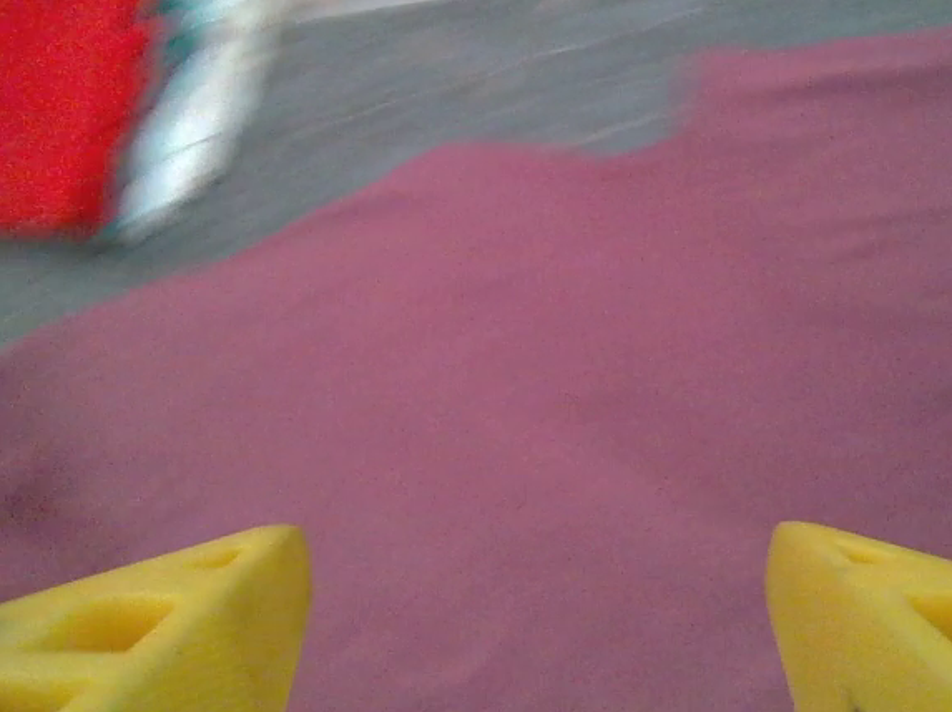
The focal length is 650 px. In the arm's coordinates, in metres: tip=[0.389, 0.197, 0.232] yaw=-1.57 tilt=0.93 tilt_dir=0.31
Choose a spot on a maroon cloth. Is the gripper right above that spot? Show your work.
Maroon cloth: pixel (537, 385)
Where the gripper would land: (727, 582)
Error right in the picture ≈ -0.084 m
Error up in the picture ≈ 0.095 m
Picture right, in the arm's axes = (cos(yaw), sin(yaw)) = (cos(-1.57), sin(-1.57)) = (0.001, -1.000)
Picture up, in the arm's axes = (-sin(yaw), cos(yaw)) = (1.000, 0.001)
Move = error right * picture right + error up * picture up = -0.084 * (0.001, -1.000) + 0.095 * (1.000, 0.001) = (0.095, 0.084) m
Target = tip + move = (0.389, 0.197) + (0.095, 0.084) = (0.484, 0.281) m
Distance to move = sqrt(0.095^2 + 0.084^2) = 0.127 m
Lined up (within 0.02 m)? 0.127 >= 0.02, so no
